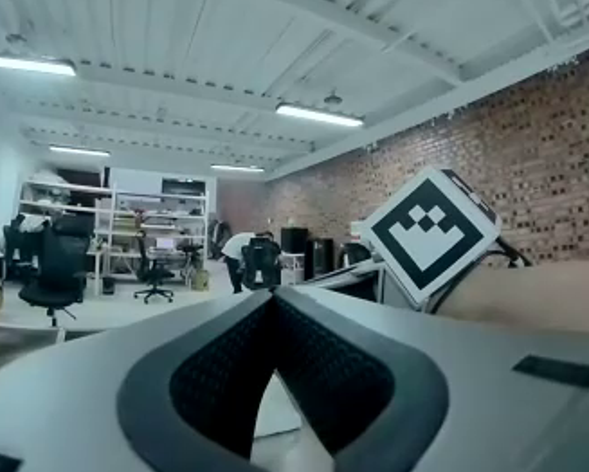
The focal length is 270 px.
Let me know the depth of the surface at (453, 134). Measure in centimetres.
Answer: 293.4 centimetres
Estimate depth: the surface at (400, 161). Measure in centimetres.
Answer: 349.1 centimetres
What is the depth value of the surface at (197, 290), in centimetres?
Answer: 473.7 centimetres
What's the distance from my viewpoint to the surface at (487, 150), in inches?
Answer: 104.5 inches
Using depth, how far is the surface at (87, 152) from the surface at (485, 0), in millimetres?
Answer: 5506 millimetres
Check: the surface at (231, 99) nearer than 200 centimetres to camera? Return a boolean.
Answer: false
